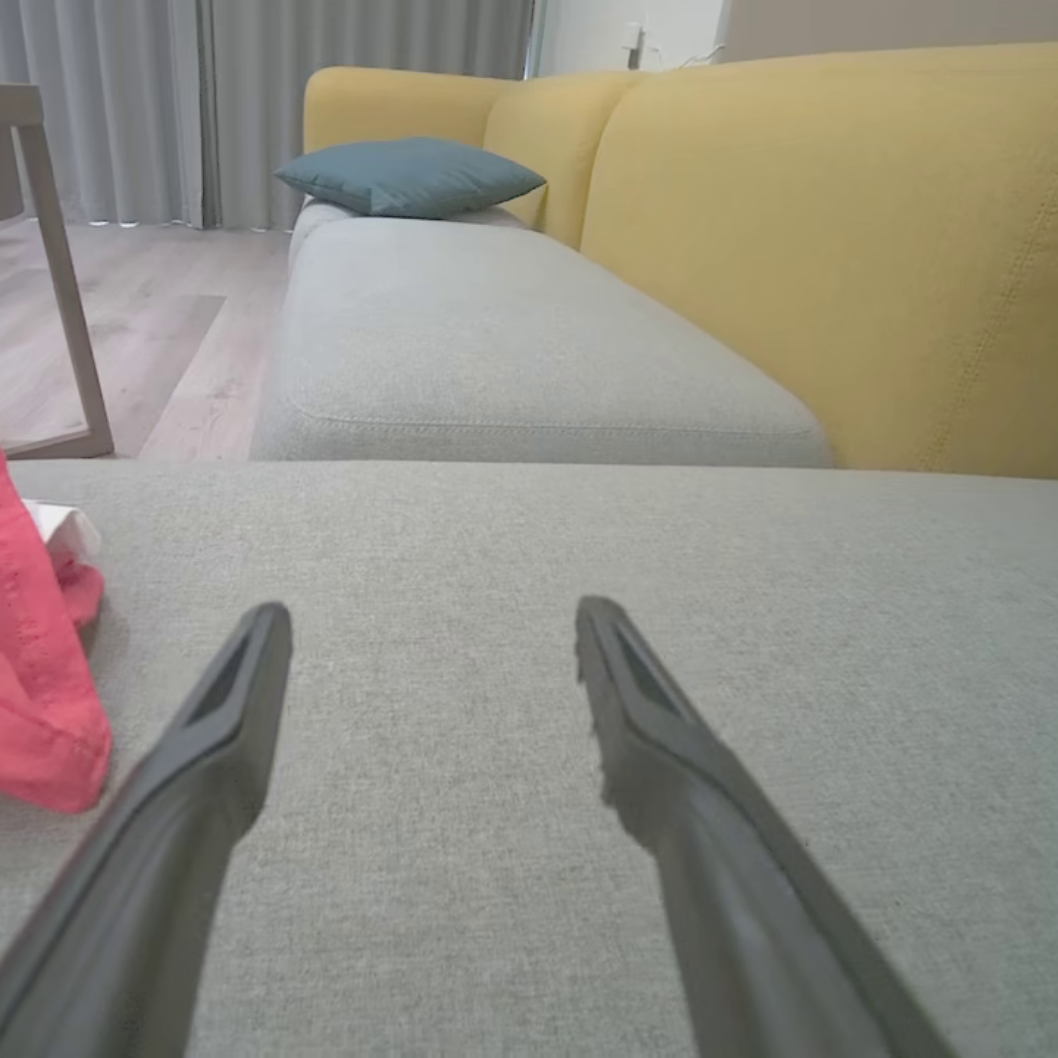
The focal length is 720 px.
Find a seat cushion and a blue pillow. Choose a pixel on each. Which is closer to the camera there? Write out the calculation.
Seat cushion: pixel (1026, 673), depth: about 29.7 cm
Blue pillow: pixel (425, 178), depth: about 158.4 cm
Compare the depths: 29.7 < 158.4
Answer: seat cushion
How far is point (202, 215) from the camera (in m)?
3.375
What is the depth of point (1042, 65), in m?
0.568
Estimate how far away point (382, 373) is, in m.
0.671
